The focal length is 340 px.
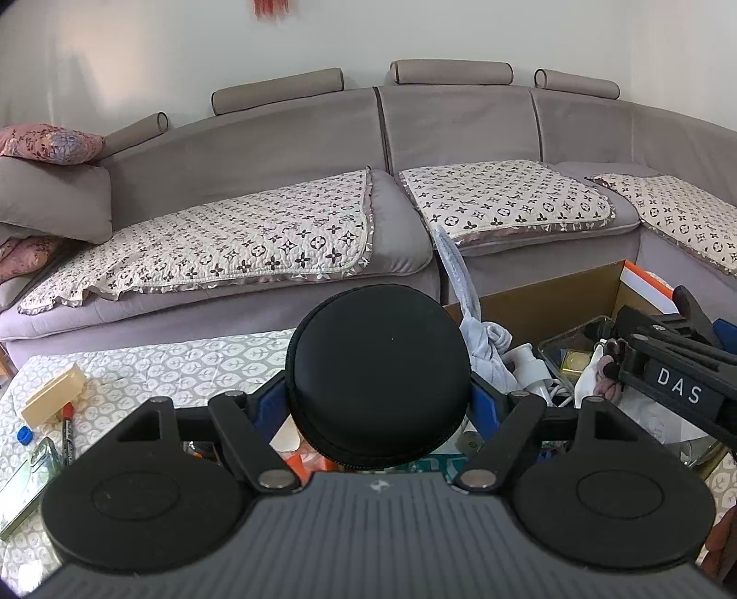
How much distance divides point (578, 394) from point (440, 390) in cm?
9.2

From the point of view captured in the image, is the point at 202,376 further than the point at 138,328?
No

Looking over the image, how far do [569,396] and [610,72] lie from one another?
1601mm

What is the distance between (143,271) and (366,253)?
1.467 feet

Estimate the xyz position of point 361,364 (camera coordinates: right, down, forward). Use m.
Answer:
(-0.006, 0.020, 0.100)

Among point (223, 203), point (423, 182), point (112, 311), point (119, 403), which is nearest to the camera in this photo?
point (119, 403)

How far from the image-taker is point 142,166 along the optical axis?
90.9cm

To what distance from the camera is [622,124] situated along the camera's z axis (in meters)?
1.043

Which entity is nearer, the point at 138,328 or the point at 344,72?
the point at 138,328

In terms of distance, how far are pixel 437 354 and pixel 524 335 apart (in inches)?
4.26

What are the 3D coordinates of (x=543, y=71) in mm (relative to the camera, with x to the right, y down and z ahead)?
(606, -839, 980)

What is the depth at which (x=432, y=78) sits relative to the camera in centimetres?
95.3

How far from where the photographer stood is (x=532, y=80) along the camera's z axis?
1027 mm

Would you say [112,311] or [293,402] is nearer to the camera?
[293,402]

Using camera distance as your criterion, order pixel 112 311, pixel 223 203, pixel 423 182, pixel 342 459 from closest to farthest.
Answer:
pixel 342 459 → pixel 112 311 → pixel 423 182 → pixel 223 203

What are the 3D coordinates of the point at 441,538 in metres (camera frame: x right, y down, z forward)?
(0.009, 0.038, 0.043)

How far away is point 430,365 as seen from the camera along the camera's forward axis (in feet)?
0.339

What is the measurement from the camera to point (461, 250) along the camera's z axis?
61.0cm

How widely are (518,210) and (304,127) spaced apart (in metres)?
0.708

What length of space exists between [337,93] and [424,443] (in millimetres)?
1088

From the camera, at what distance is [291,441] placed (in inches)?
7.59

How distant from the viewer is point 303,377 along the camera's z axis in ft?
0.321

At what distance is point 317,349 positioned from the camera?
0.101 m
